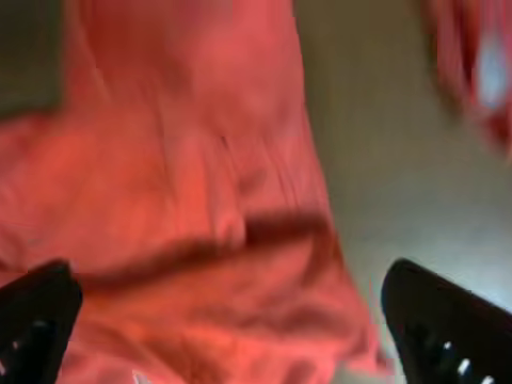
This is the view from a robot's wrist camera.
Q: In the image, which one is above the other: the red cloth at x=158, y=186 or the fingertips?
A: In the image, the red cloth at x=158, y=186 is above the fingertips.
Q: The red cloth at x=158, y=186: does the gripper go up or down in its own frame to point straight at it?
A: You'd move down.
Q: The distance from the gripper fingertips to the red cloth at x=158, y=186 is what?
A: Estimated at 0.216 meters.
